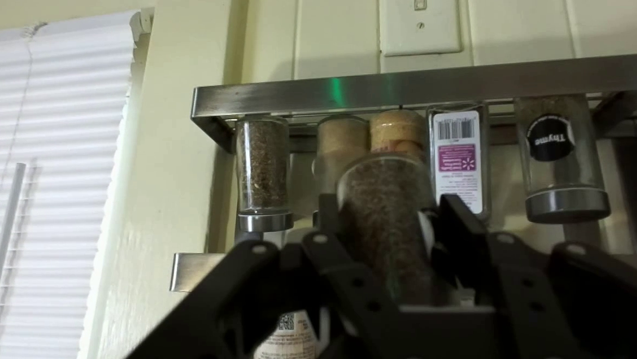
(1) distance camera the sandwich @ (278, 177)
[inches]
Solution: I can't tell, because I don't see any sandwich.
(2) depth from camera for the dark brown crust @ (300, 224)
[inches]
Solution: I don't see the dark brown crust anywhere in the frame.
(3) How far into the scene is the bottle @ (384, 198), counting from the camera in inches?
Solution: about 6.1 in
